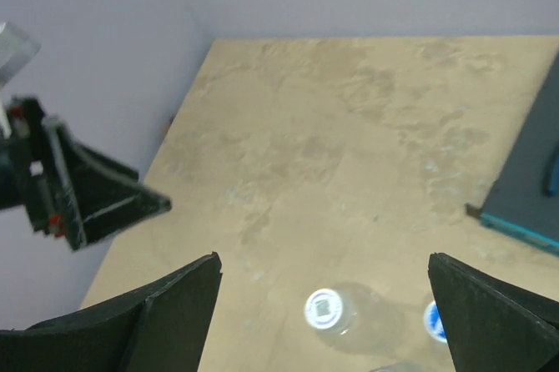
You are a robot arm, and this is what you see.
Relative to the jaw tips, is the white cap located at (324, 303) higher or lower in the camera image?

Lower.

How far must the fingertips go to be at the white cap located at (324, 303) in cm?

13.6 centimetres.

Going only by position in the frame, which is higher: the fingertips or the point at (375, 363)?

The fingertips.

